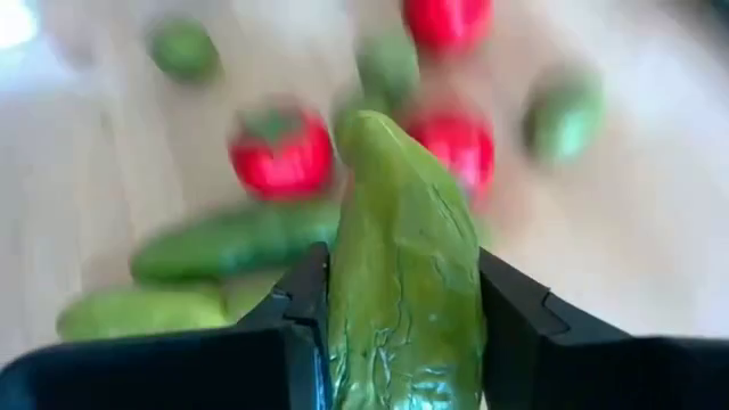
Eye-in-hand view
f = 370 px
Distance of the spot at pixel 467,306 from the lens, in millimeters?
78 mm.

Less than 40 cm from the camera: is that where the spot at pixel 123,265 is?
Yes

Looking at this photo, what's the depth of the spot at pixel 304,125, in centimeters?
It's roughly 23.5 cm from the lens.

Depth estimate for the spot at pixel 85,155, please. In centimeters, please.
Roughly 32.1 cm from the viewpoint.

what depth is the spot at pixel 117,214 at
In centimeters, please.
I'd estimate 29.6 cm.

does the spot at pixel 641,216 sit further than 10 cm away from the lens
Yes

